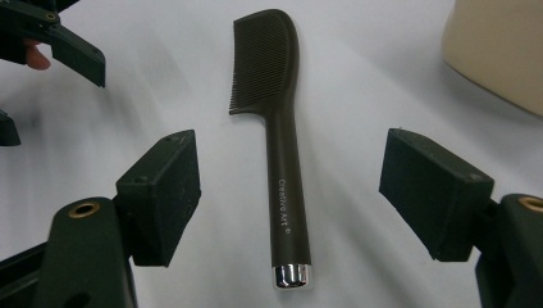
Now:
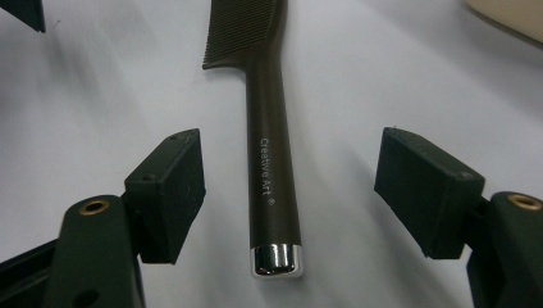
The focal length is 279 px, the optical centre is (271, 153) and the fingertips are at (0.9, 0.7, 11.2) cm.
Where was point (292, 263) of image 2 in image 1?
[304, 279]
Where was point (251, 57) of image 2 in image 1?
[269, 106]
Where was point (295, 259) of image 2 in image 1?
[306, 276]
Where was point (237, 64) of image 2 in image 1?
[258, 111]
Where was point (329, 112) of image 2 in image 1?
[334, 153]
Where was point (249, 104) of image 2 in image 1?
[268, 148]
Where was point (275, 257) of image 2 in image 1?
[292, 274]
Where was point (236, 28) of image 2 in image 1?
[256, 79]
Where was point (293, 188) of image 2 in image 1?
[305, 219]
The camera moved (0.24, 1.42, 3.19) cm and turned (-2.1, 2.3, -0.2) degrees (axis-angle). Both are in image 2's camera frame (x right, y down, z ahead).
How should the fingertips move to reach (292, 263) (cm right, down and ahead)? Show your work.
In image 1: (304, 279)
Lens distortion: small
Corrected for the turn = (304, 279) rotated by (2.1, -2.3, 0.2) degrees = (292, 267)
Parallax in y = 267 - 263 = 4 px, too small to triangulate
Depth by eye ~ 9.3 cm
Right of the camera = (x - centre x) * depth / focal length = (292 - 271) * 9.3 / 279 = 0.7 cm
Down from the camera = (y - centre y) * depth / focal length = (263 - 153) * 9.3 / 279 = 3.7 cm
Offset = (right, down, depth) - fingertips = (0.7, 3.7, 9.3) - (0.9, 0.7, 11.2) = (-0.2, 3.0, -1.9) cm
Between the fingers? no
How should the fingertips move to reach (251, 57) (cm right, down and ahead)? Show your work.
In image 1: (269, 106)
Lens distortion: small
Corrected for the turn = (269, 106) rotated by (2.1, -2.3, 0.2) degrees = (258, 95)
Parallax in y = 95 - 57 = 38 px
Pixels from centre = 95 - 153 = -58 px
Depth = (focal length * move down - pixels from centre * move ahead) / parallax = (279 * 1.42 - (-58) * 3.19) / 38 = (396.18 - (-185.02)) / 38 = 581.2 / 38 = 15.3 cm
Right of the camera = (x - centre x) * depth / focal length = (251 - 271) * 15.3 / 279 = -1.1 cm
Down from the camera = (y - centre y) * depth / focal length = (57 - 153) * 15.3 / 279 = -5.3 cm
Offset = (right, down, depth) - fingertips = (-1.1, -5.3, 15.3) - (0.9, 0.7, 11.2) = (-2.0, -6.0, 4.1) cm
Between the fingers? no
